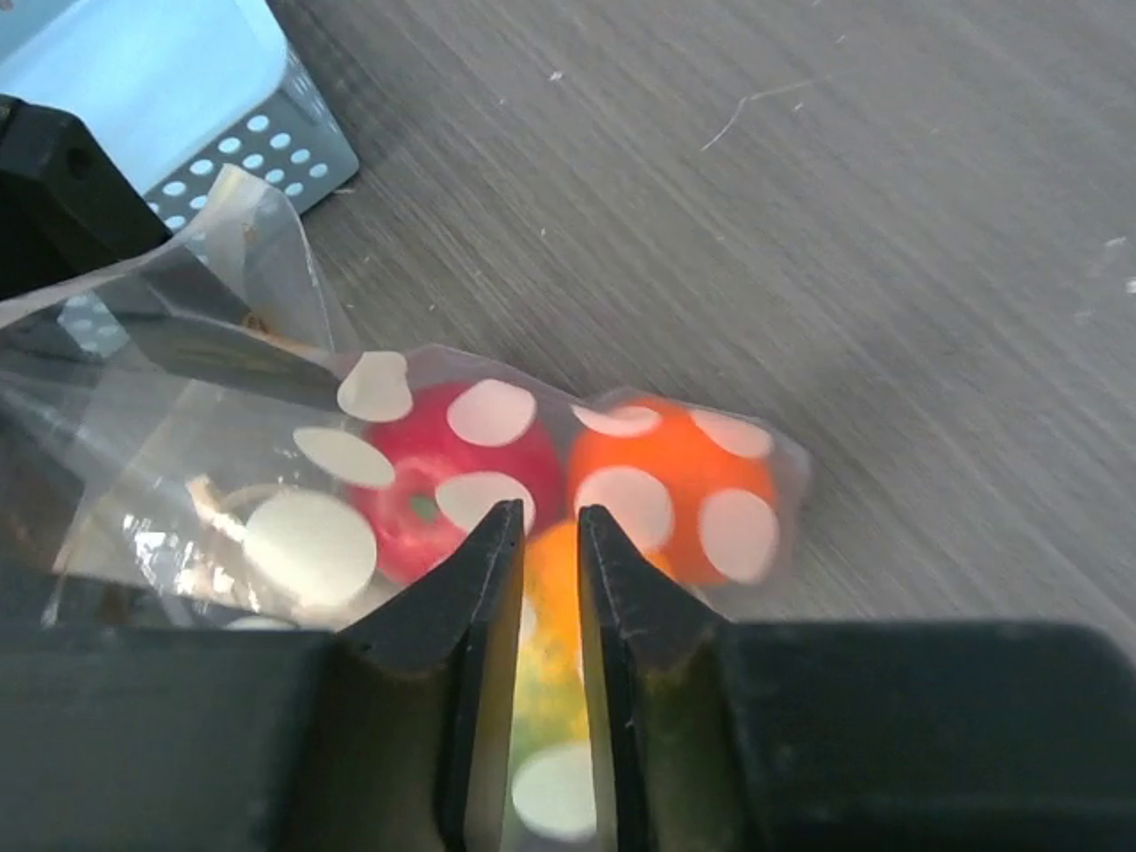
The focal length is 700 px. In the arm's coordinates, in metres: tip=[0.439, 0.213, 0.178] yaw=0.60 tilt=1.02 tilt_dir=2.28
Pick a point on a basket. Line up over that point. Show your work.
Basket: at (183, 87)
Where the gripper would land: (614, 523)
Gap right in the picture: about -0.228 m
Gap up in the picture: about 0.230 m
Picture right, in the arm's axes = (cos(yaw), sin(yaw)) = (cos(0.60), sin(0.60)) = (0.825, 0.565)
Picture up, in the arm's axes = (-sin(yaw), cos(yaw)) = (-0.565, 0.825)
Move = gap right * picture right + gap up * picture up = -0.228 * (0.825, 0.565) + 0.230 * (-0.565, 0.825) = (-0.318, 0.061) m
New position = tip + move = (0.439, 0.213) + (-0.318, 0.061) = (0.121, 0.274) m
Length of the move = sqrt((-0.318)^2 + 0.061^2) = 0.324 m
Lined up to begin with (within 0.02 m)? 0.324 >= 0.02, so no
